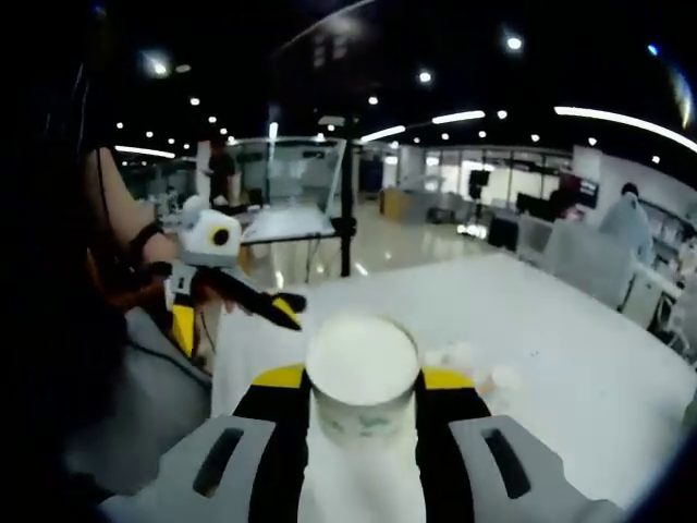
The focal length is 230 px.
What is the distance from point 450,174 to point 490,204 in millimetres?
1134

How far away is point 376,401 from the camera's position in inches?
3.17

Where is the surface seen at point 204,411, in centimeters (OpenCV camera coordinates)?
(-23.5, 22.0, 23.4)

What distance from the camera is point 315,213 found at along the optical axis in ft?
2.809

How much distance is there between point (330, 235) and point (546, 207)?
4.813 metres

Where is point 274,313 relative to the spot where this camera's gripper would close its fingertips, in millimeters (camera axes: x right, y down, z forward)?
(-115, 3, 136)

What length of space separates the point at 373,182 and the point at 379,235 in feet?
6.032

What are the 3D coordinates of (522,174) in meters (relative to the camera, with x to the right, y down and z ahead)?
(3.588, -2.002, 3.932)

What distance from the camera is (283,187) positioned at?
5.444 meters

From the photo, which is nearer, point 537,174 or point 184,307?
point 184,307

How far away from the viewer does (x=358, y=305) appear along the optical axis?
1.821ft

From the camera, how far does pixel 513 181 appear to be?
161.63 inches

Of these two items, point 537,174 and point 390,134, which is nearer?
point 537,174

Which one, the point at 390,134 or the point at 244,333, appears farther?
the point at 390,134

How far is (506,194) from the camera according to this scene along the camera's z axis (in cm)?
428.3

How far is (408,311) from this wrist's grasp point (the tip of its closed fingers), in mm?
425

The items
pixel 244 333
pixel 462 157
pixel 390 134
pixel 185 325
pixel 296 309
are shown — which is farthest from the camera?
pixel 390 134

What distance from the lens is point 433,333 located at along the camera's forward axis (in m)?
0.455

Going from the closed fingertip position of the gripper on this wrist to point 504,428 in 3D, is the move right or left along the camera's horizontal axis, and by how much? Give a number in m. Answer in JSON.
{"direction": "right", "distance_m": 0.034}

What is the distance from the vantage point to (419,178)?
4.951 meters

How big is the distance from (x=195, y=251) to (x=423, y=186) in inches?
210.43

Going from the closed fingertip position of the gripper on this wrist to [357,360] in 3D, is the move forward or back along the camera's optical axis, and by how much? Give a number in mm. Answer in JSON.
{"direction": "back", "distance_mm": 31}

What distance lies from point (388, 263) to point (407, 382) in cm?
290.7

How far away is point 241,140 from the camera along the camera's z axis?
4.780 meters

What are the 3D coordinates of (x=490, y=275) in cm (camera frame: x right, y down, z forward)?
(48.4, 3.8, 76.5)

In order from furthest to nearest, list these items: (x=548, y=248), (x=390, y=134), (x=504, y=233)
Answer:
1. (x=390, y=134)
2. (x=504, y=233)
3. (x=548, y=248)

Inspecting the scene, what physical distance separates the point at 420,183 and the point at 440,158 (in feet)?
2.556
